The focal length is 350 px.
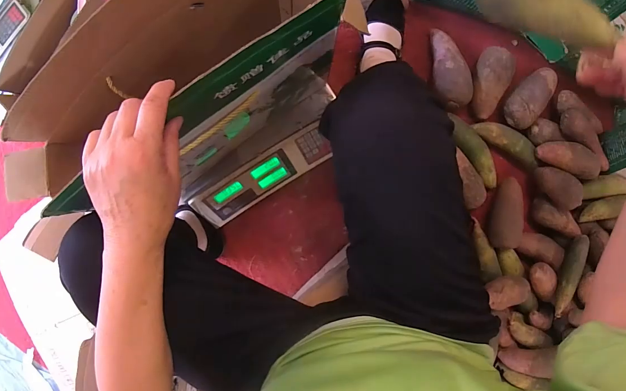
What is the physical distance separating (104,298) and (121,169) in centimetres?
10.9

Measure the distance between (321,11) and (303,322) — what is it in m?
0.34

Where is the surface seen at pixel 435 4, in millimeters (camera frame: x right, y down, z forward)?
(268, -447, 667)

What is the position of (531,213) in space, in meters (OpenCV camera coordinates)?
(0.488, 0.026, 0.664)

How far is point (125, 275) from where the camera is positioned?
0.766ft

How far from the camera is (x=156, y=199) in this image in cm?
23.1

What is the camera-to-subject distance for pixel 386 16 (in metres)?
0.60

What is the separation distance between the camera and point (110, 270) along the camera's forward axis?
23.3 centimetres

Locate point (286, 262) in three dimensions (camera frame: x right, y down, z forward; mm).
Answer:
(-55, 140, 713)

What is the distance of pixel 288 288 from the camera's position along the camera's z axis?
2.359 feet

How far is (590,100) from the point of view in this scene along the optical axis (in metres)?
0.59

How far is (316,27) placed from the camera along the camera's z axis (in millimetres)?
296

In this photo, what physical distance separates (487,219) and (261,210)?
19.21 inches

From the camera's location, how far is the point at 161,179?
0.23 m

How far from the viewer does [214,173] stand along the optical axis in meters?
0.57

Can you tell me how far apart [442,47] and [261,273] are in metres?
0.60
